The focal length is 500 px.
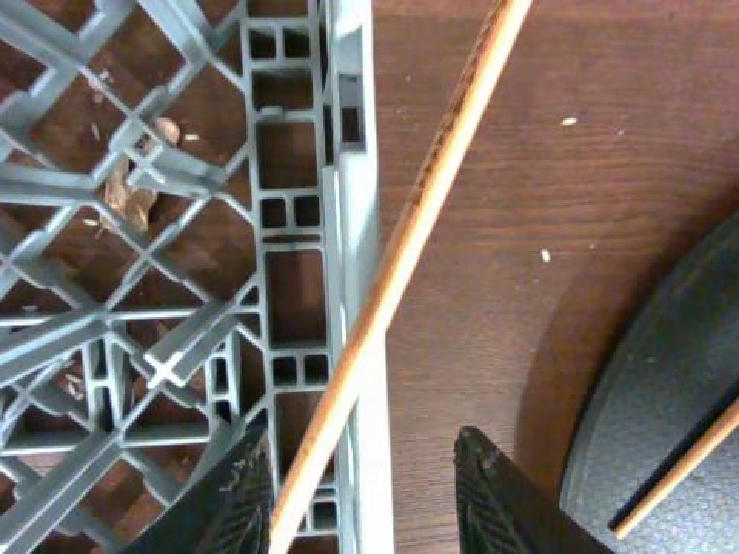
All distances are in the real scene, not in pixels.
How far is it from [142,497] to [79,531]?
27 millimetres

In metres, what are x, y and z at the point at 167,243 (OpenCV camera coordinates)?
(-0.083, -0.014, 0.205)

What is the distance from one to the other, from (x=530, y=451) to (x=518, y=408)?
23 mm

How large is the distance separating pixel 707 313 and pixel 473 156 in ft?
0.448

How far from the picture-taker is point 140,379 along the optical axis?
0.216m

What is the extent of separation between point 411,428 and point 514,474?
0.559 ft

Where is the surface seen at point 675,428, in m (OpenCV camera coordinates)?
(0.150, 0.075, 0.244)

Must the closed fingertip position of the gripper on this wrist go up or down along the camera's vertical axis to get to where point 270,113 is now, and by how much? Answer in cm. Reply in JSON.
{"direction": "up", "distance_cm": 9.9}

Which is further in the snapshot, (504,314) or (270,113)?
(504,314)

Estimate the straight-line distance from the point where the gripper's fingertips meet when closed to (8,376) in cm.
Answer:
11.2

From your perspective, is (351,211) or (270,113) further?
(270,113)

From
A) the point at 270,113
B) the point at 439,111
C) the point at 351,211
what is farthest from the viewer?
the point at 439,111

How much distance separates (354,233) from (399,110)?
0.380 feet

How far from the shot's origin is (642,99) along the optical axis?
22.8cm

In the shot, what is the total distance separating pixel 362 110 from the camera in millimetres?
124

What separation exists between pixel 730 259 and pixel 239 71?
0.239 m

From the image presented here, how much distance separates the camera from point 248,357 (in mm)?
220

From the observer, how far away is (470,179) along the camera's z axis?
0.227 meters

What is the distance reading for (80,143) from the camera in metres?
0.208

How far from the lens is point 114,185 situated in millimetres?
205

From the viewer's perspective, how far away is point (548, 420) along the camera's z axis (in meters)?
0.242

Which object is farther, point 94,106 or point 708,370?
point 708,370

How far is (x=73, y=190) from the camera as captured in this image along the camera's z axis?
0.615 ft

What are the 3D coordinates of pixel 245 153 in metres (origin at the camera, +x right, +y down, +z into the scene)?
(-0.050, -0.050, 0.202)

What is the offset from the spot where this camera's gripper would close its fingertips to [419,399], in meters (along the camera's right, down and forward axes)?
(0.025, 0.024, 0.141)

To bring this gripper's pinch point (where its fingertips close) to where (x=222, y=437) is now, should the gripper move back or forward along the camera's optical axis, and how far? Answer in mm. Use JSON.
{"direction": "forward", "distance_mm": 112}

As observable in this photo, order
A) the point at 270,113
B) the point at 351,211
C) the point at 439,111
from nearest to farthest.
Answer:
the point at 351,211, the point at 270,113, the point at 439,111
